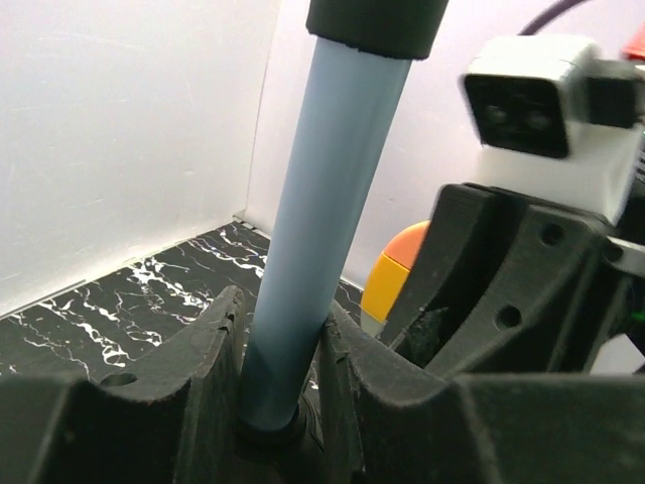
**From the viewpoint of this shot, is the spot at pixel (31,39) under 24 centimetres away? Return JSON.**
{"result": false}

